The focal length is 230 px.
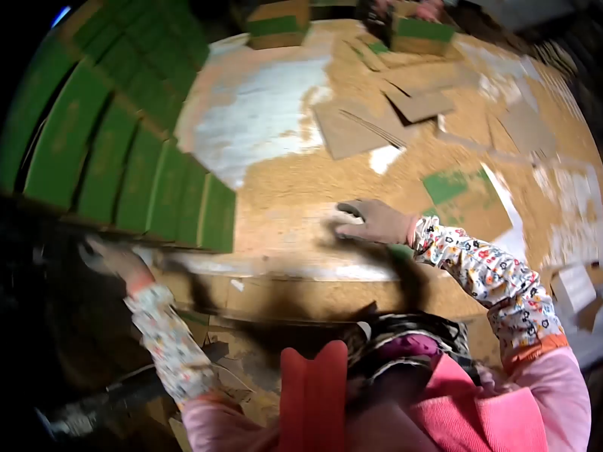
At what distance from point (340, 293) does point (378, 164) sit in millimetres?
408

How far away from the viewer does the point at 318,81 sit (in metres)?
0.775

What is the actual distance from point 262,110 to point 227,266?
57.6 cm

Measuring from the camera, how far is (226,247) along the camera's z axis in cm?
65.1

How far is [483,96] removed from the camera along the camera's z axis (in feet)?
1.921

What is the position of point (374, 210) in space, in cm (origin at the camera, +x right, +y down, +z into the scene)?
(11.3, -2.4, 34.5)

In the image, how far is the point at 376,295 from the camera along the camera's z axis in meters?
0.627

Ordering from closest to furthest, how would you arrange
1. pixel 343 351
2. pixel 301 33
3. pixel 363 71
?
pixel 343 351 → pixel 363 71 → pixel 301 33

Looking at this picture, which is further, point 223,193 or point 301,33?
point 301,33

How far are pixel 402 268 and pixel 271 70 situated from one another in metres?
0.966

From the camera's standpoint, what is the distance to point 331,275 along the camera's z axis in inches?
24.53

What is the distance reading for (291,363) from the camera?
0.299m

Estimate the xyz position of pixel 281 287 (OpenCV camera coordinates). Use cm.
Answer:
(-7.0, 20.1, 74.9)

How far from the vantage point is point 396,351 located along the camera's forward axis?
0.811 feet

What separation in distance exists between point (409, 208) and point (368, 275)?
8.86 inches

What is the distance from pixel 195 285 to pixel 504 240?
111.6 cm

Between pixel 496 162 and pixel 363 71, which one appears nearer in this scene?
pixel 496 162

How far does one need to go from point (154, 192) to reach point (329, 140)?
530 millimetres

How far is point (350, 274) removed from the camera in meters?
0.616

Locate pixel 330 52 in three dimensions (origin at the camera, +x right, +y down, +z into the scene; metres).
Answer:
(0.087, -0.759, 0.806)

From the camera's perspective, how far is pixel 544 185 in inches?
20.88

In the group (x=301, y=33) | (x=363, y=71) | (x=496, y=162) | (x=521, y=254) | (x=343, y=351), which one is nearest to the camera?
(x=343, y=351)
